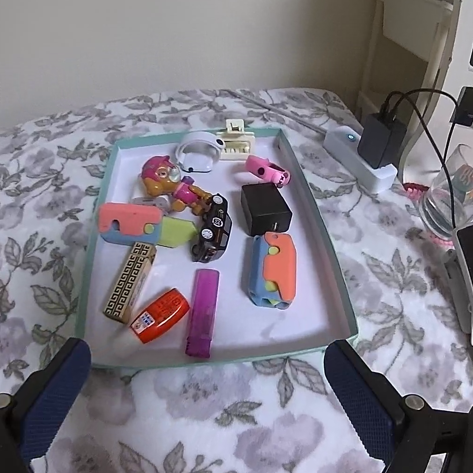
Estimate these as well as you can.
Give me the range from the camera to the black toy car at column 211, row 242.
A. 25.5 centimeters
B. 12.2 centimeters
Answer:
A
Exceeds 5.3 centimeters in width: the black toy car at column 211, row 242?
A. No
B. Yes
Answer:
A
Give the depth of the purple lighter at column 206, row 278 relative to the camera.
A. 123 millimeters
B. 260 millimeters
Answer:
B
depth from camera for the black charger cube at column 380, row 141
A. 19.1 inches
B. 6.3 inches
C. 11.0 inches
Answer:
C
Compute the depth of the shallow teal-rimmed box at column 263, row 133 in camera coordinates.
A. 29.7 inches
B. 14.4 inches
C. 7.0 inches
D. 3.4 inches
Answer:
B
